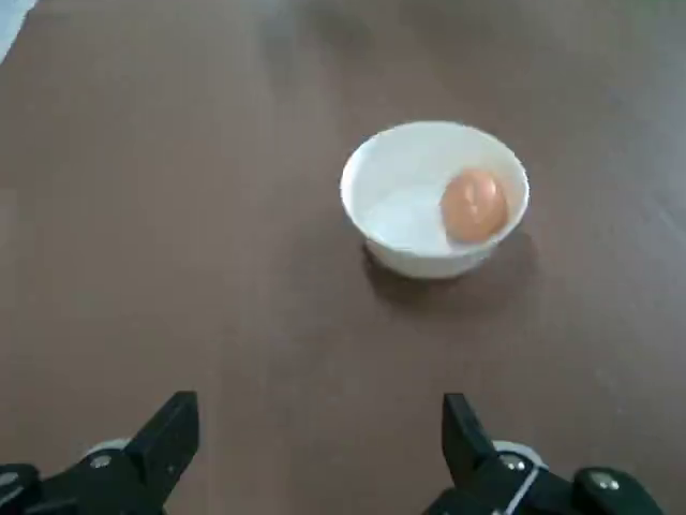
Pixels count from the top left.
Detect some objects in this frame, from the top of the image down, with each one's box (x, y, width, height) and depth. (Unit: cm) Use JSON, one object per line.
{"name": "white bowl", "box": [340, 121, 190, 157], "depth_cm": 29.1}
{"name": "brown egg", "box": [441, 167, 66, 77], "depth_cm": 27.1}

